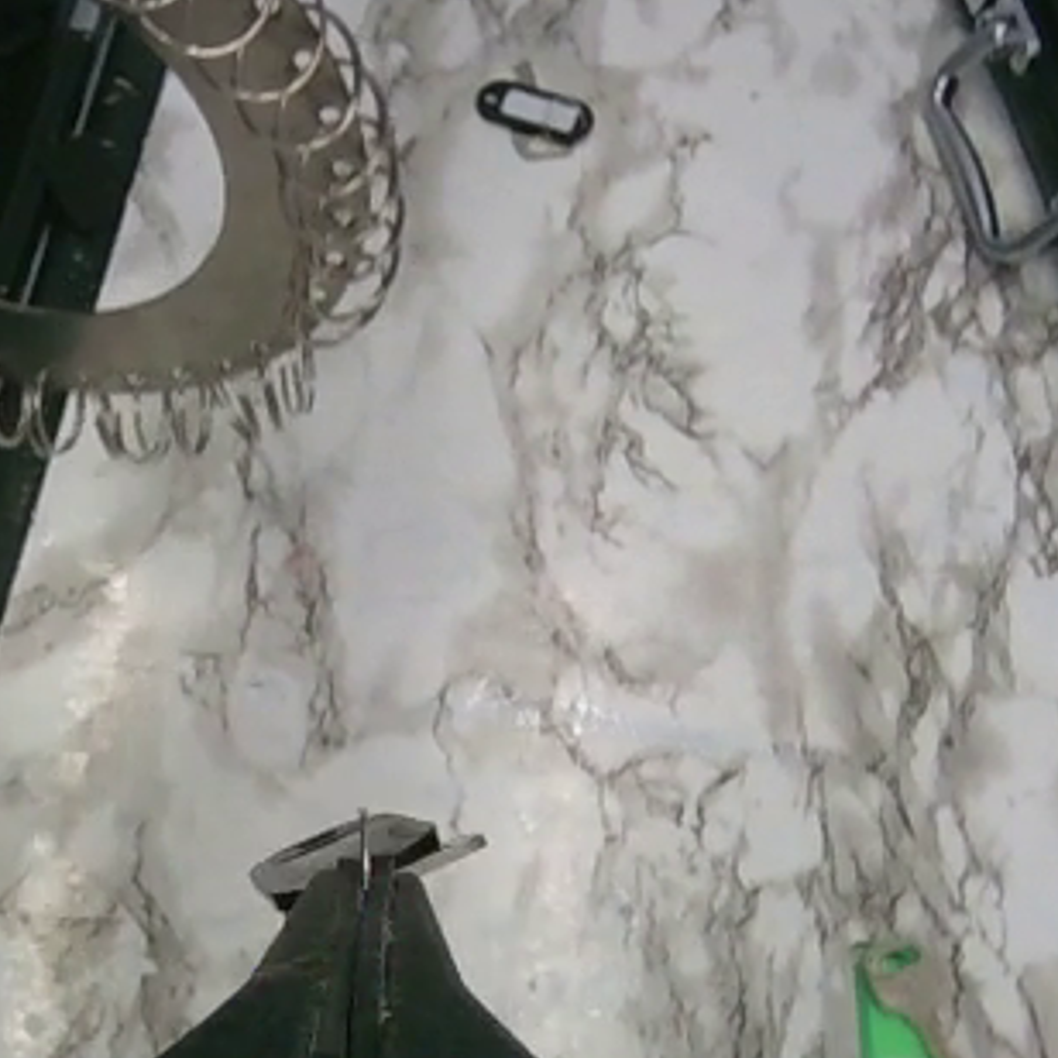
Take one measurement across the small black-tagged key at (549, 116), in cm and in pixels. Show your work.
Physical size ≈ 4.7 cm
Endpoints: (479, 94), (590, 129)
Apparent size = √((590 − 479)² + (129 − 94)²) = 116 px
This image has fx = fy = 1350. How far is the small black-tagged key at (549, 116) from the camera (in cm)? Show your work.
Distance = focal length × physical size / apparent size = 1350 × 4.7 / 116 = 54.7 cm
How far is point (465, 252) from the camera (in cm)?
51.5
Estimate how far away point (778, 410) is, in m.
0.496
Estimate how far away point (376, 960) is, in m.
0.119
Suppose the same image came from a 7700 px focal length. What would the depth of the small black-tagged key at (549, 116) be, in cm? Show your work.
Distance = focal length × physical size / apparent size = 7700 × 4.7 / 116 = 312.0 cm
